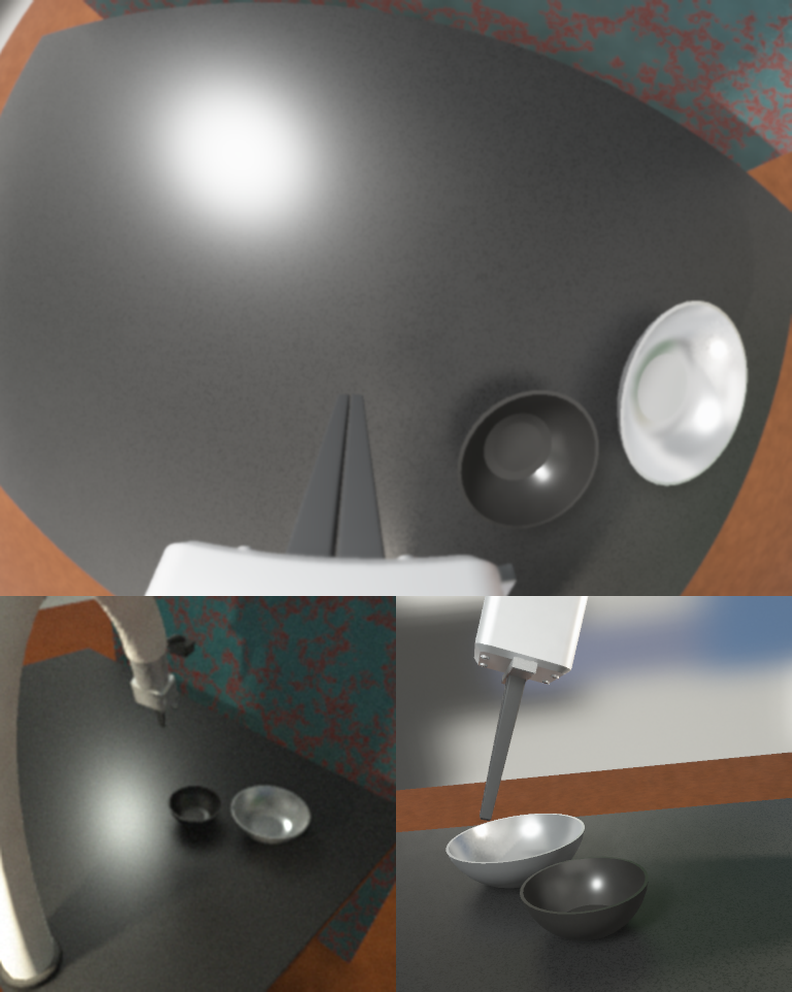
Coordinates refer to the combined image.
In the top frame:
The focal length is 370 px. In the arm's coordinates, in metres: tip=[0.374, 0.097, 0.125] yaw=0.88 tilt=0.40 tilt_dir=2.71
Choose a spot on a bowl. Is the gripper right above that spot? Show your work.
Bowl: pixel (527, 458)
Where the gripper would land: (382, 360)
Offset right in the image ≈ 0.130 m
Offset up in the image ≈ -0.088 m
Image right, in the arm's axes = (cos(yaw), sin(yaw)) = (cos(0.88), sin(0.88)) = (0.637, 0.771)
Image up, in the arm's axes = (-sin(yaw), cos(yaw)) = (-0.771, 0.637)
Move = offset right × image right + offset up × image up = 0.130 × (0.637, 0.771) + (-0.088) × (-0.771, 0.637) = (0.151, 0.044) m
Target = tip + move = (0.374, 0.097) + (0.151, 0.044) = (0.525, 0.141) m
Length of the move = √(0.151² + 0.044²) = 0.157 m
Lined up (within 0.02 m)? 0.157 ≥ 0.02, so no
